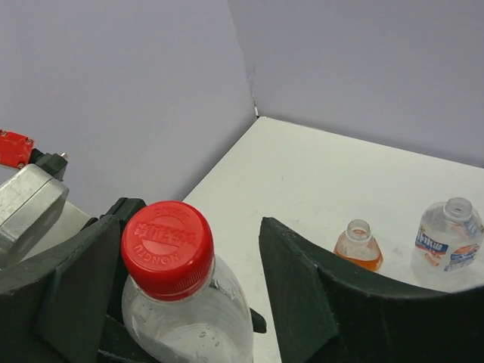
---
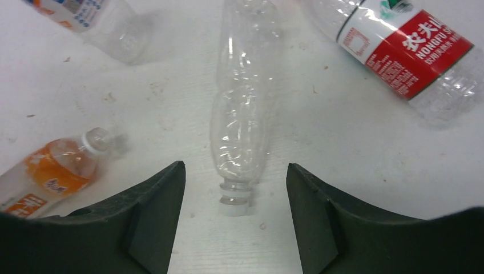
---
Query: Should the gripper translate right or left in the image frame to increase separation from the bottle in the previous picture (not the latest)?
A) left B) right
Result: A)
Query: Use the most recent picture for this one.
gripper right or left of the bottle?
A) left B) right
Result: B)
